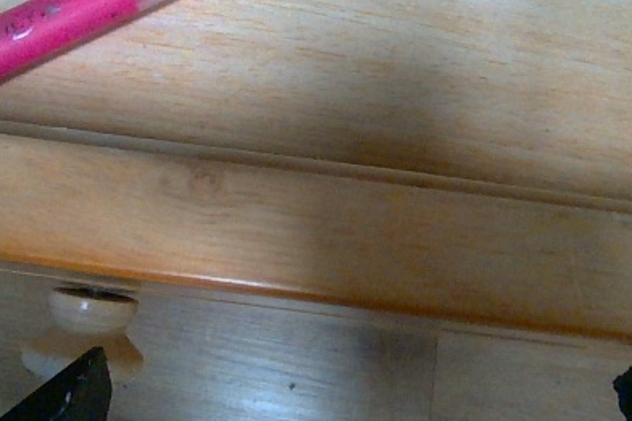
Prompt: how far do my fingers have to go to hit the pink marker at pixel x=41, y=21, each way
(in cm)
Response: 7.3 to the left, 3.3 up and 8.4 forward

